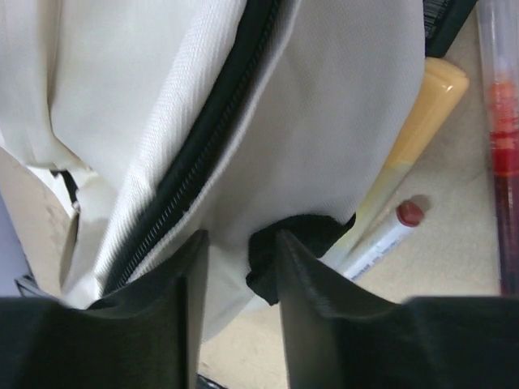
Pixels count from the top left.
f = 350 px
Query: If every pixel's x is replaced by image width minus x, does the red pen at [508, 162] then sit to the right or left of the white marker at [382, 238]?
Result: left
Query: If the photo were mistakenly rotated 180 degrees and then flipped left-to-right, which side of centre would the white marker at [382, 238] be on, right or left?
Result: right
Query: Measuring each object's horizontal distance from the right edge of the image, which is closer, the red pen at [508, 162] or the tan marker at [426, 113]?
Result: the red pen
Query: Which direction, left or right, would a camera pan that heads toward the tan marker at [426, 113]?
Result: right
